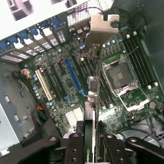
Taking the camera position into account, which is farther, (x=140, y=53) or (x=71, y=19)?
(x=140, y=53)

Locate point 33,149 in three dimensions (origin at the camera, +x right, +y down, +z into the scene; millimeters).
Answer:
(-31, 43, 85)

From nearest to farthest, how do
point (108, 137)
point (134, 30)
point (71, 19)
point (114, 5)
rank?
1. point (108, 137)
2. point (71, 19)
3. point (114, 5)
4. point (134, 30)

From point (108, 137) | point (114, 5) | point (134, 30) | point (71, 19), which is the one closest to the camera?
point (108, 137)

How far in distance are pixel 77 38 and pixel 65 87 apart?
135mm

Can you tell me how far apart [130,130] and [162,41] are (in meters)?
0.252

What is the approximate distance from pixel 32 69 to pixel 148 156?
0.343 meters

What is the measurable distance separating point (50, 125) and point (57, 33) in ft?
0.692

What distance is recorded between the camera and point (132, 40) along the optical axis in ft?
1.195

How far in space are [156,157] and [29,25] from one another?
0.230 meters

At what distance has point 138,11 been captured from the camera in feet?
1.044

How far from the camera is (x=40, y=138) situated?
253mm

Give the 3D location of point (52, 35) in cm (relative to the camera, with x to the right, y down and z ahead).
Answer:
(-6.0, -9.6, 27.9)

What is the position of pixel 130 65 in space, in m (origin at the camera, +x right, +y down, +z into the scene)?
(0.134, -0.046, 0.372)

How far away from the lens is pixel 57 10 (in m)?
0.214

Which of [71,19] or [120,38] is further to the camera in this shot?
[120,38]

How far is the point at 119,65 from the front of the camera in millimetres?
368

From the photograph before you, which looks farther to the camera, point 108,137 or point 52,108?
point 52,108

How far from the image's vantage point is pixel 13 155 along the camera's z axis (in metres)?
0.078

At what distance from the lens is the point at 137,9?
1.032 ft

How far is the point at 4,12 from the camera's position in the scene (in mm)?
376

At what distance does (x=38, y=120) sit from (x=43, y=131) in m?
0.039

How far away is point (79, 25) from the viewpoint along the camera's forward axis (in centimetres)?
33.9
